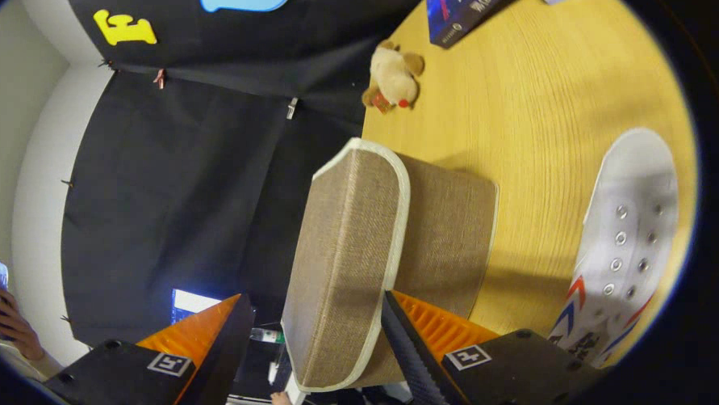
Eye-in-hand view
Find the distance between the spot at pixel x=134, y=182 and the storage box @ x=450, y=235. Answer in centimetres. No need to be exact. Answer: 127 centimeters.
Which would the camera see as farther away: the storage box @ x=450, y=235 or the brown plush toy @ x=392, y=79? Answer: The brown plush toy.
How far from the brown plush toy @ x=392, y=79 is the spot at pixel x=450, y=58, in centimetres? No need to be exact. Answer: 14 centimeters.
